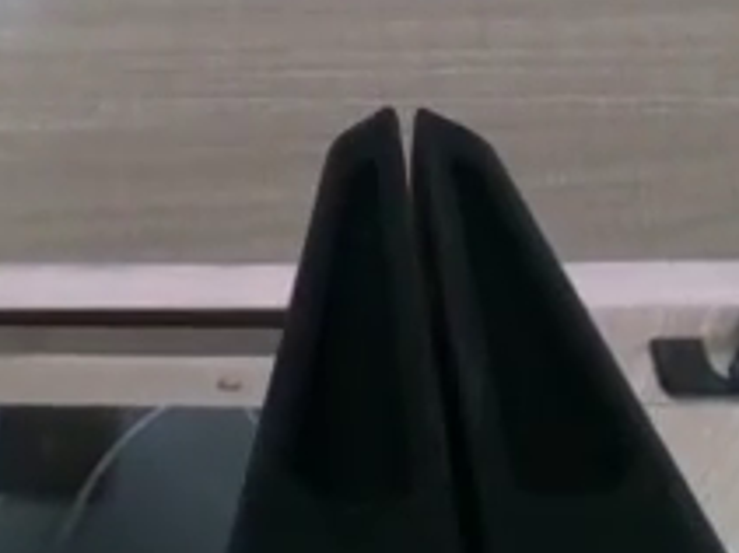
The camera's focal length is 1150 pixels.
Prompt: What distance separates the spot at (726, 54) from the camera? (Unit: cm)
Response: It's 40.5 cm away.

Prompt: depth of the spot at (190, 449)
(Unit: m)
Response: The spot at (190, 449) sits about 1.036 m away.

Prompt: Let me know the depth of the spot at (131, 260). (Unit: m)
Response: I'd estimate 0.362 m.

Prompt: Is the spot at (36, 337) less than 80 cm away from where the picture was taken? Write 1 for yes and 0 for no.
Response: 1

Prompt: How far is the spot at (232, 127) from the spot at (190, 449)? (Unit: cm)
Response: It's about 69.1 cm.

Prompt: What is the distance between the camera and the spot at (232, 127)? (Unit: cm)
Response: Looks like 38.6 cm.

